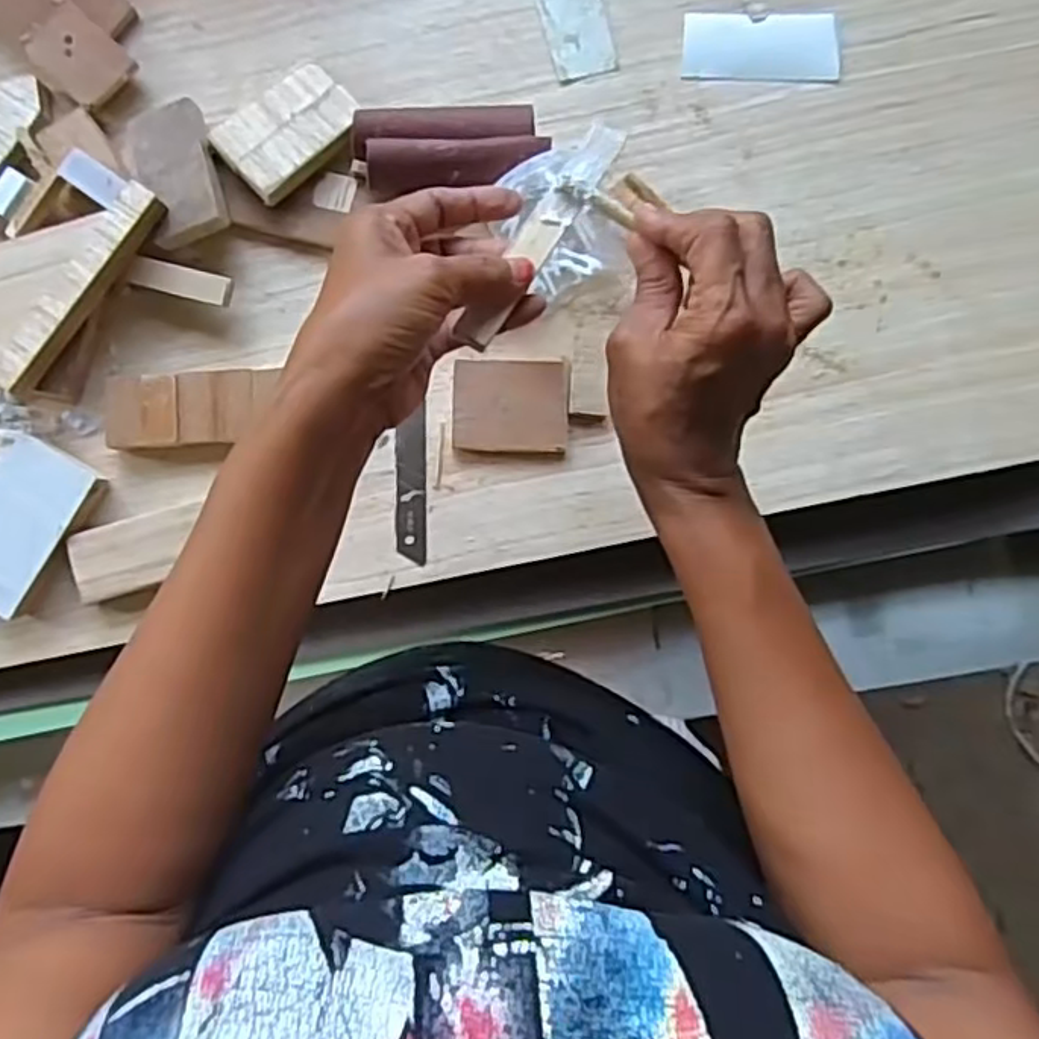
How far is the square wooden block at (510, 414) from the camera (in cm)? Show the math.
Edge pixels: (451, 405), (569, 405)
Physical span ≈ 6.7 cm
Span in pixels = 569 - 451 = 118 px
Focal length ≈ 870 px
Distance from the camera = focal length × physical span / span in pixels = 870 × 6.7 / 118 = 49.4 cm
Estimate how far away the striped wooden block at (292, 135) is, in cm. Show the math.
Edge pixels: (236, 175), (343, 87)
Physical span ≈ 8.2 cm
Span in pixels = √((343 - 236)² + (175 - 87)²) = 139 px
Distance from the camera = focal length × physical span / span in pixels = 870 × 8.2 / 139 = 51.3 cm
